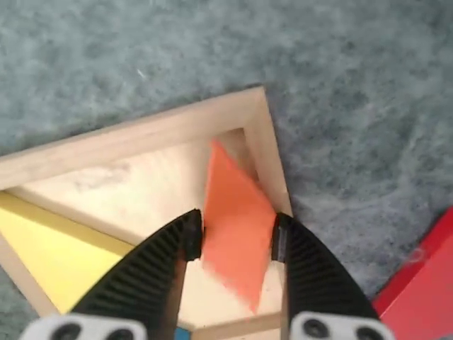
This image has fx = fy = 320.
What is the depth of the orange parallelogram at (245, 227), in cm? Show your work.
True size: about 2.6 cm
Endpoints: (204, 223), (271, 230)
Size in the image = sqrt((271 - 204)^2 + (230 - 223)^2) = 67 px
Distance = focal length * true size / size in the image = 320 * 2.6 / 67 = 12.4 cm
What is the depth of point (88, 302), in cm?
8.0
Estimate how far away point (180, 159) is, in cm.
11.9
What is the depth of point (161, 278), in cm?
9.0
